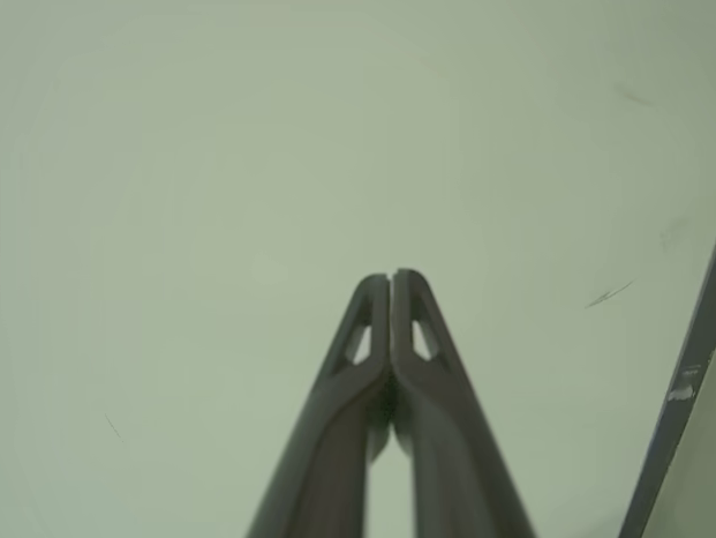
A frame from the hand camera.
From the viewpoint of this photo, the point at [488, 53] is 49.6 cm away.
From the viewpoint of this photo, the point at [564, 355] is 74.6 cm away.
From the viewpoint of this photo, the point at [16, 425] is 67.2 cm away.
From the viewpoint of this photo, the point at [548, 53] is 50.1 cm away.
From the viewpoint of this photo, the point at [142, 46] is 45.6 cm away.
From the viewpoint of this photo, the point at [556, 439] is 79.8 cm away.
